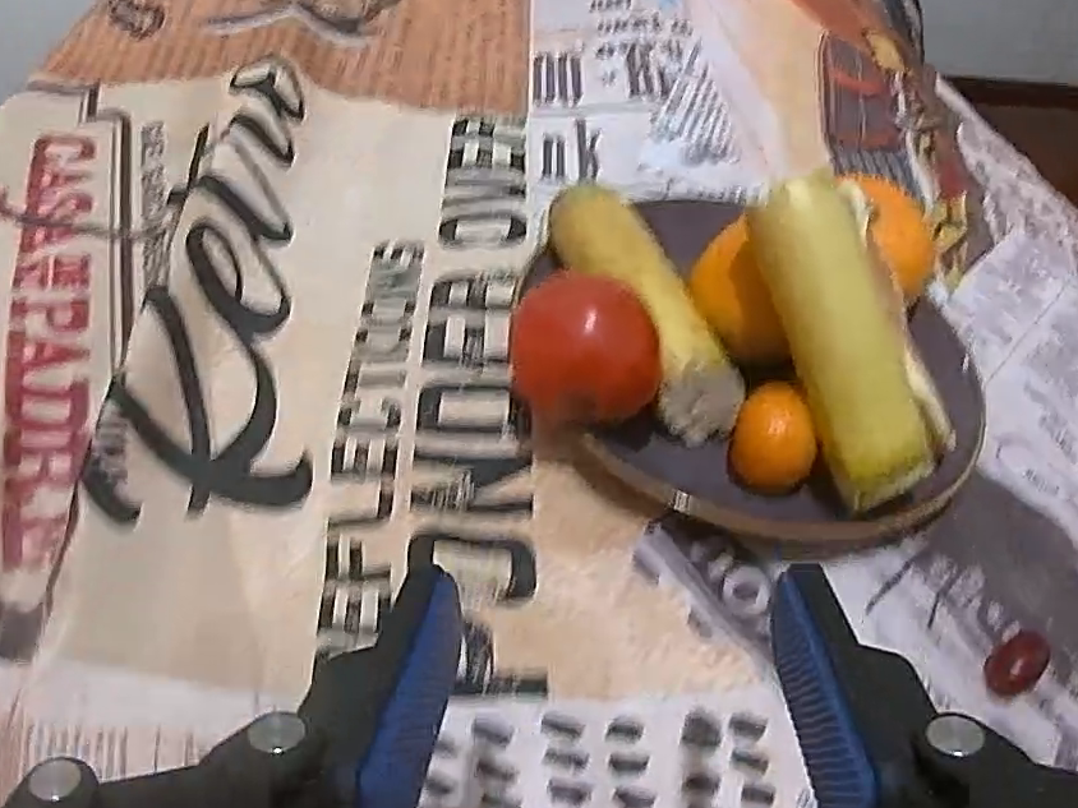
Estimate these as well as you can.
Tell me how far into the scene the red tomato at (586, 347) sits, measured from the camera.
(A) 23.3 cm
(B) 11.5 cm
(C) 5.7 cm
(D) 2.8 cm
A
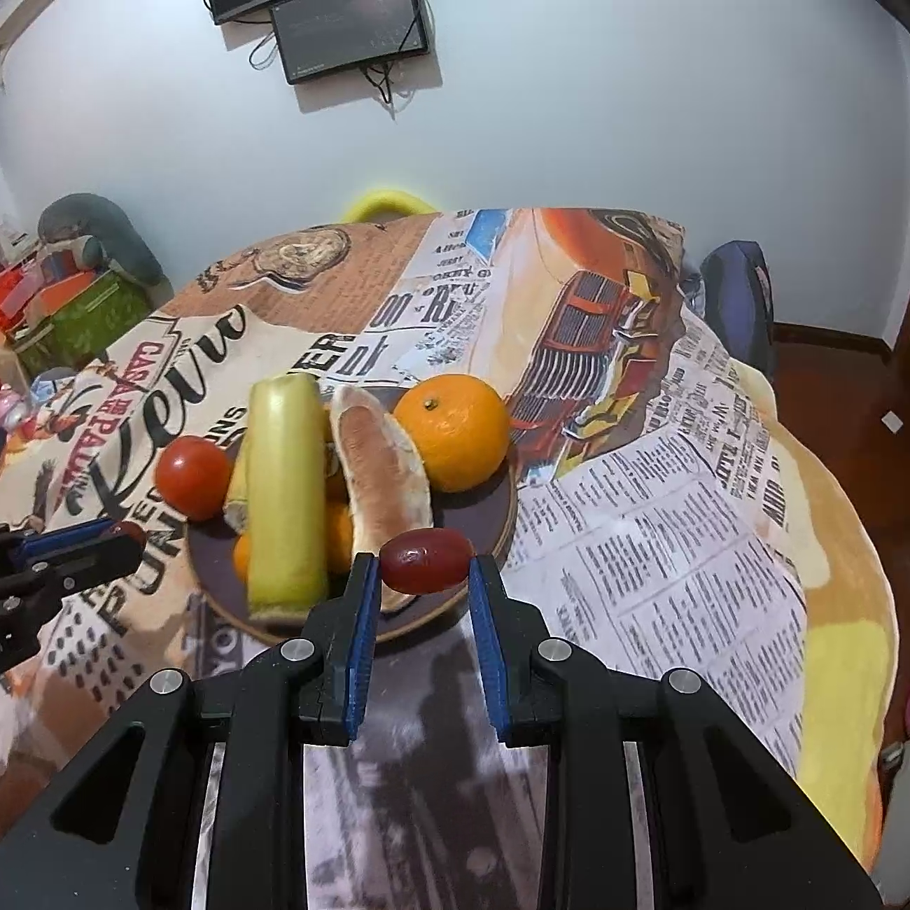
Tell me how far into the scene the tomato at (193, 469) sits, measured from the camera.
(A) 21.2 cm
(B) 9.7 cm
A
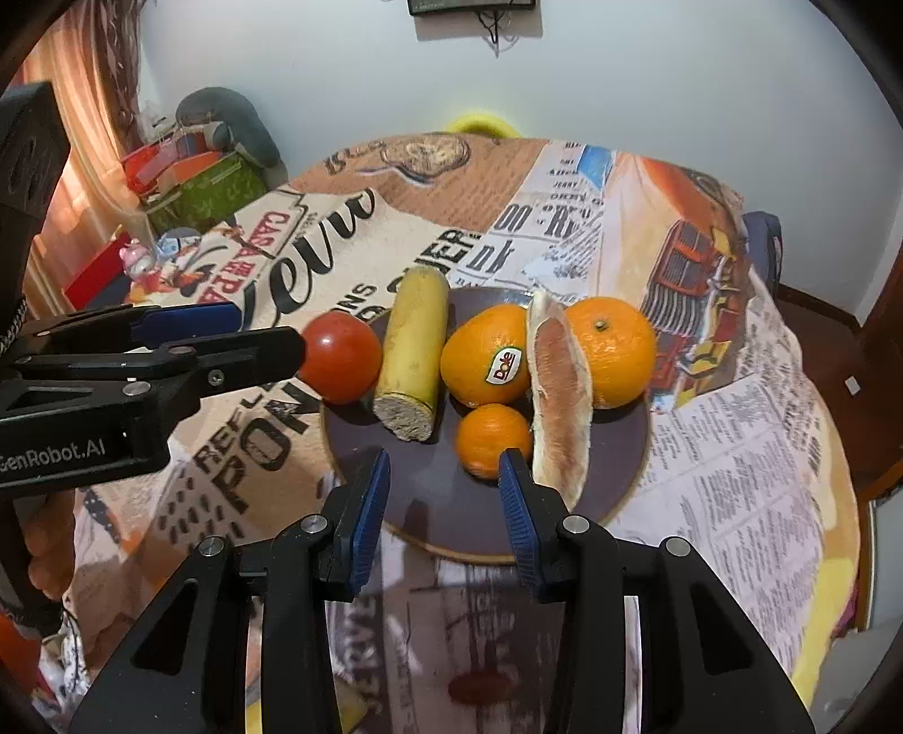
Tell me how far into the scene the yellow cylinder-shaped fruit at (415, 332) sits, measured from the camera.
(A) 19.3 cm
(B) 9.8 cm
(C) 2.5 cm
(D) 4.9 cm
A
